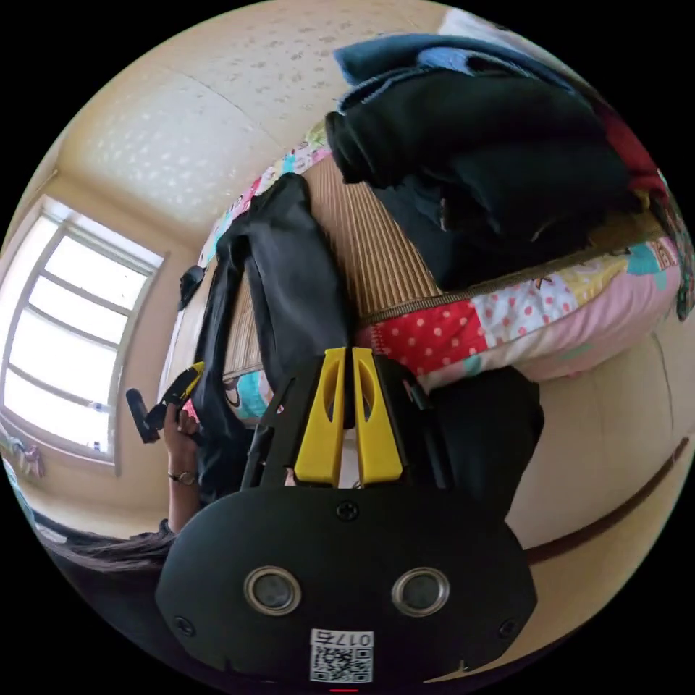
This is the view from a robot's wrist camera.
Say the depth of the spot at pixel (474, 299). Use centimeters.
16.9cm
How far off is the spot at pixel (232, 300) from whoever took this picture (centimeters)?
45.0cm
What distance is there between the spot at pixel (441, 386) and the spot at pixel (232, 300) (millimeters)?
493mm
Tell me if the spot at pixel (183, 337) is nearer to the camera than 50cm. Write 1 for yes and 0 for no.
0
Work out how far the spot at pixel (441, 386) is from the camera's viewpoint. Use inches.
7.6in
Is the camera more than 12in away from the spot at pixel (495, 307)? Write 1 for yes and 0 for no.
0
